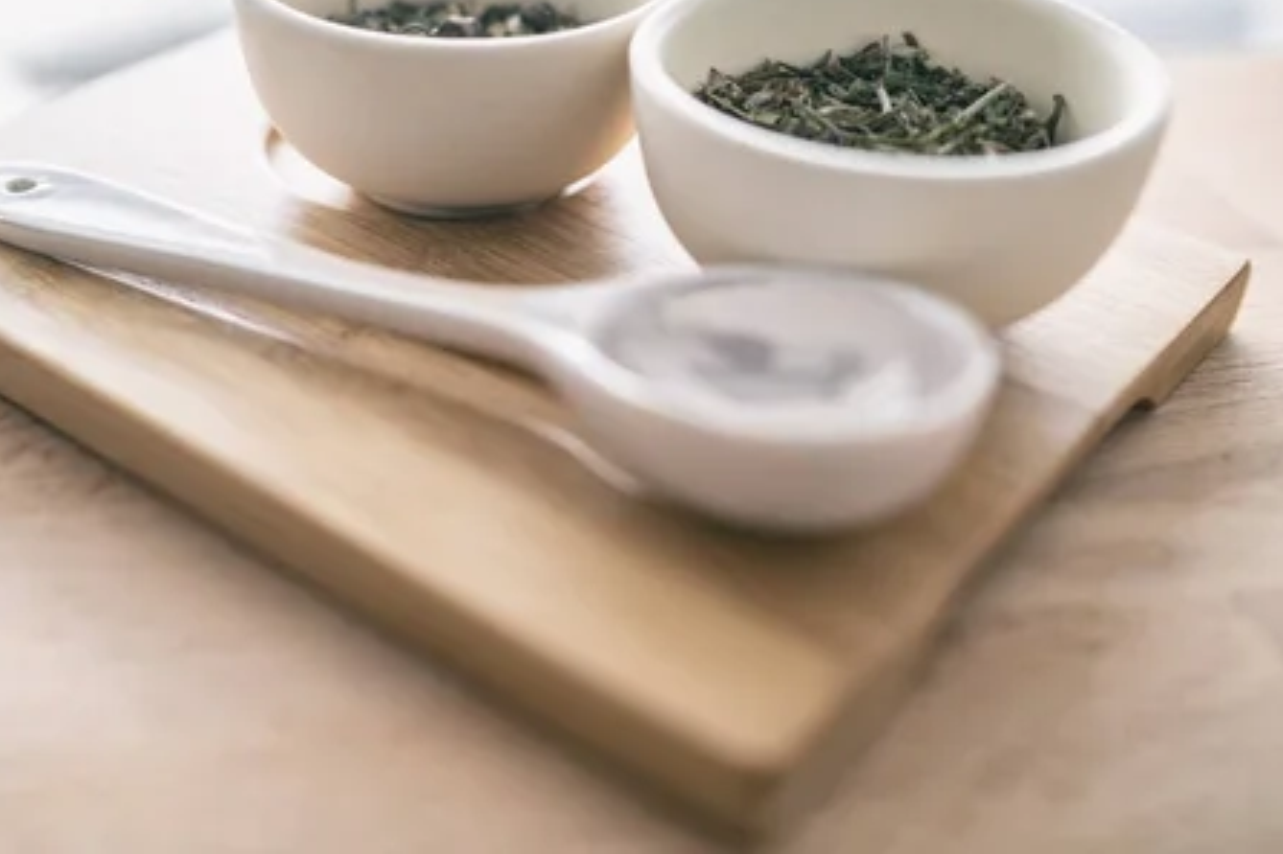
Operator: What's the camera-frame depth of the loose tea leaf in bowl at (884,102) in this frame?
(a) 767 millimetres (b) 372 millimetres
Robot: (b)
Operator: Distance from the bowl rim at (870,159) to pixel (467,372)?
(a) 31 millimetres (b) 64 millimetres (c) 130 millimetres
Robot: (b)
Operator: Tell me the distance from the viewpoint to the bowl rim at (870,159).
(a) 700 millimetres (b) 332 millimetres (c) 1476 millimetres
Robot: (b)
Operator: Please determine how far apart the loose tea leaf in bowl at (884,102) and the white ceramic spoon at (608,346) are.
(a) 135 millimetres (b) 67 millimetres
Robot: (b)
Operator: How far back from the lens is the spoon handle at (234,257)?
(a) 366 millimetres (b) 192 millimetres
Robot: (a)
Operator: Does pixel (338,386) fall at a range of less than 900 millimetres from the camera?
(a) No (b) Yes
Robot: (b)
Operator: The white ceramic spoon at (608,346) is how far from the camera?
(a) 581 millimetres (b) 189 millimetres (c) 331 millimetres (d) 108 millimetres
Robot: (c)
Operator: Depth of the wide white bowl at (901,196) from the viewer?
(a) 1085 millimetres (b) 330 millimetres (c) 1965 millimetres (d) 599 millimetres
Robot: (b)
